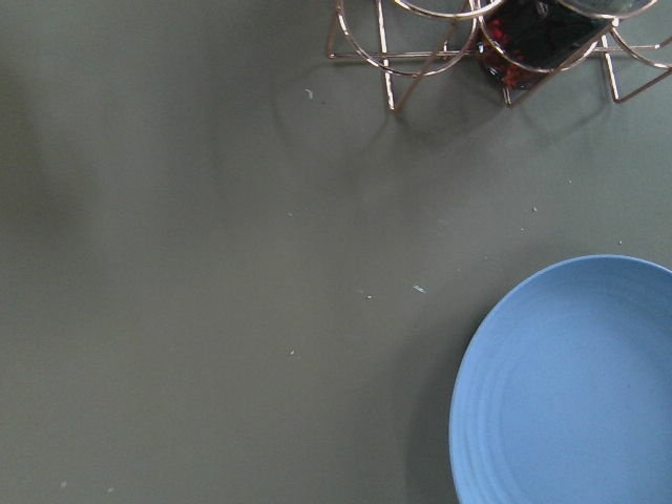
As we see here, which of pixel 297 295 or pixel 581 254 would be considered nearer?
pixel 297 295

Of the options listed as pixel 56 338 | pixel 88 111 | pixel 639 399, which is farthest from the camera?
pixel 639 399

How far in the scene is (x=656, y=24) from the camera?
389 mm

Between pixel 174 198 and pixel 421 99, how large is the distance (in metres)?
0.19

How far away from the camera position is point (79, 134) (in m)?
0.31

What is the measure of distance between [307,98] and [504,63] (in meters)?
0.14

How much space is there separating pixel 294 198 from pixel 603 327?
235mm

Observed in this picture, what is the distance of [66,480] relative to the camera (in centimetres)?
28.7

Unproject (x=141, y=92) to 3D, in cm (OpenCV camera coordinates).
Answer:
(-12.9, -10.7, 32.3)

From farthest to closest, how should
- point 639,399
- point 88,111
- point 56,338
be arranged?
point 639,399 → point 88,111 → point 56,338

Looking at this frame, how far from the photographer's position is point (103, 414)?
11.60 inches

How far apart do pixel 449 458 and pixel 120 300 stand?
0.23 metres

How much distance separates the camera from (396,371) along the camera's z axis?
0.32 meters

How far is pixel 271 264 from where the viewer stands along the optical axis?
0.32 meters

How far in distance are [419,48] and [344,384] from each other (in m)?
0.24

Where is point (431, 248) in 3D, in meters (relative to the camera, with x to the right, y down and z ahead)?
(0.065, -0.005, 0.338)

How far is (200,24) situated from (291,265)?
177 millimetres

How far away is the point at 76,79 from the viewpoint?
318 millimetres

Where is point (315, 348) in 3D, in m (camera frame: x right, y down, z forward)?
(-0.014, 0.061, 0.318)

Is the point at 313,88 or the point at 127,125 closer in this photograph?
the point at 127,125

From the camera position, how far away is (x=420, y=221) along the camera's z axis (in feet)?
1.11

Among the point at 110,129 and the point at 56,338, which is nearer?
the point at 56,338

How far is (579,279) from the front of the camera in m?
0.33
